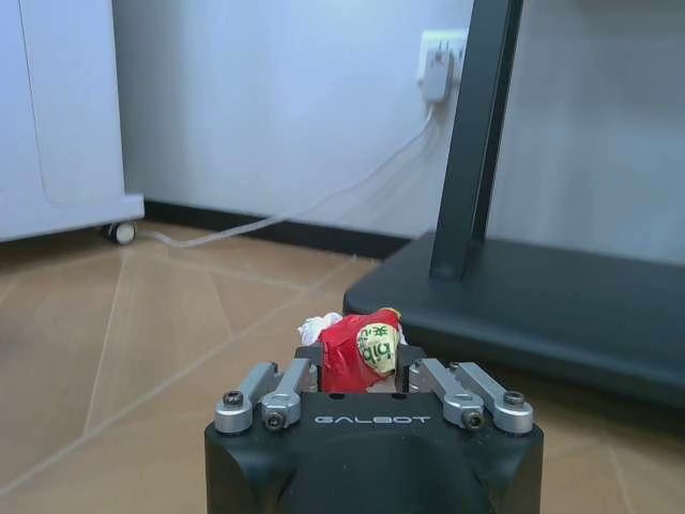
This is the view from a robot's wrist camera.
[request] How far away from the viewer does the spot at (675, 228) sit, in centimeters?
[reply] 67.5 cm
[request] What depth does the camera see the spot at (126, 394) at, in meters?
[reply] 0.387 m
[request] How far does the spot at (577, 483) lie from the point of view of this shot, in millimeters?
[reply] 316 mm
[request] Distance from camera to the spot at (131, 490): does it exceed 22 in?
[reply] No
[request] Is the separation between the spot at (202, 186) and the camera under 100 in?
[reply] Yes
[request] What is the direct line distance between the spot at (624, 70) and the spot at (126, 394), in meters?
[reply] 0.820 m
